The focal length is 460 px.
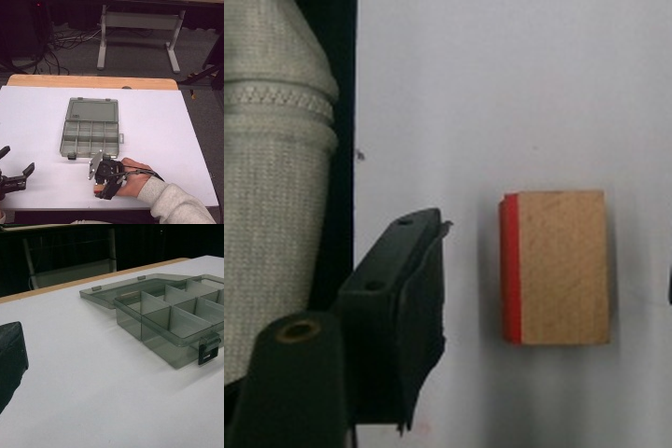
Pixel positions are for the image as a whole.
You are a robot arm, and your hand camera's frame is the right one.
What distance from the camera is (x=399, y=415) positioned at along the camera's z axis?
0.073 m

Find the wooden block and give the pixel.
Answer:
[556, 268]

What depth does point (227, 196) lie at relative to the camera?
15.4 cm

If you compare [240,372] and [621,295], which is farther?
[240,372]

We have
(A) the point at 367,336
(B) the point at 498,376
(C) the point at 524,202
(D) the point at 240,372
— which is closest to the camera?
(A) the point at 367,336

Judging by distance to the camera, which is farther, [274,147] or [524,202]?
[274,147]

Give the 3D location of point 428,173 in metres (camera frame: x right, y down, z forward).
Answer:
(-0.005, -0.014, 0.129)

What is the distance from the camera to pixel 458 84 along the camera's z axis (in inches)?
5.04

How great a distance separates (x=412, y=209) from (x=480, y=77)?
4.1 centimetres

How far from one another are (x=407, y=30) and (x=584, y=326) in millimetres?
93

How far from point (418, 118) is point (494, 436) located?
8.8cm

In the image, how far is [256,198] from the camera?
15.4 centimetres

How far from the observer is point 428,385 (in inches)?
4.99

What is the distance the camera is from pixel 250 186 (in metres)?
0.155

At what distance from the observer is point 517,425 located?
0.398 ft

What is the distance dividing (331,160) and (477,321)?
0.272 ft

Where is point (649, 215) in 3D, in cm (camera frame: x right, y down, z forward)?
(5.3, -0.2, 11.5)

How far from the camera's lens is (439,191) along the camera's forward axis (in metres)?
0.128
